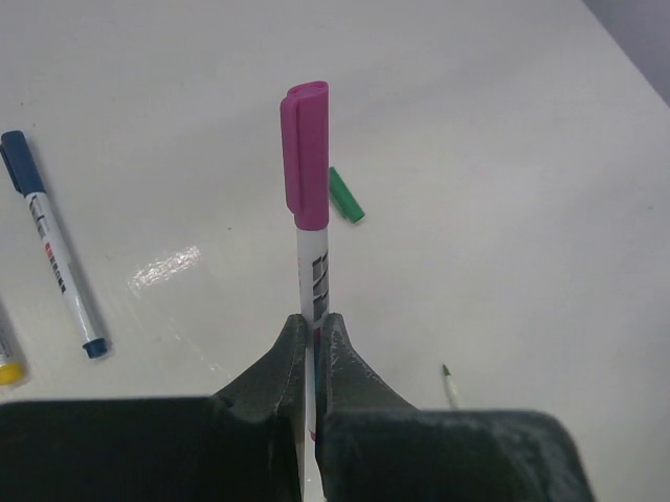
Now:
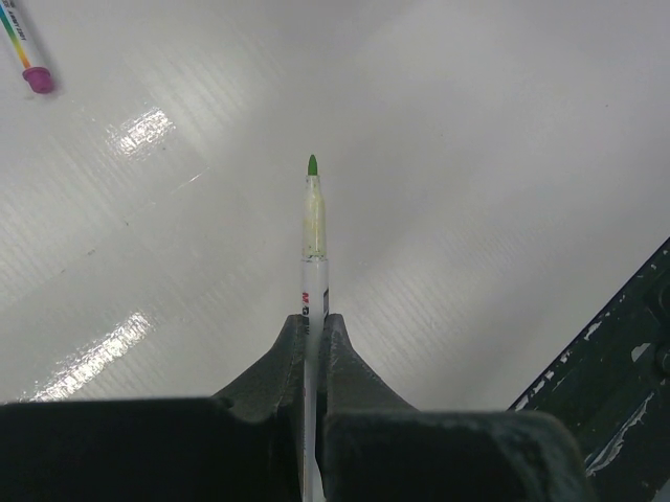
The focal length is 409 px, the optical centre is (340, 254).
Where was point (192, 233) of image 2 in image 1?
hidden
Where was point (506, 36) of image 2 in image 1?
[530, 292]
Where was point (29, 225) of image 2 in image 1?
hidden
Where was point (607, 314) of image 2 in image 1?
out of view
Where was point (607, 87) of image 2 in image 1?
[616, 335]
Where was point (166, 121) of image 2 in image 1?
hidden
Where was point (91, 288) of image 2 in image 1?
out of view
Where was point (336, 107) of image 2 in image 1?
[397, 352]
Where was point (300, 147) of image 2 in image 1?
hidden
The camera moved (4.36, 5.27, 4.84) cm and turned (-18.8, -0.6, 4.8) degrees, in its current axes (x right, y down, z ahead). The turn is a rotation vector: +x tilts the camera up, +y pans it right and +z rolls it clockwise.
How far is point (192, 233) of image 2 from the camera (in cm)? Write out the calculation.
Same point in image 1: hidden, so can't triangulate
Depth by eye ≈ 20.1 cm
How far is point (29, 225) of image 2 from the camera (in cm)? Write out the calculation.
Same point in image 1: hidden, so can't triangulate
Depth by eye ≈ 18.3 cm
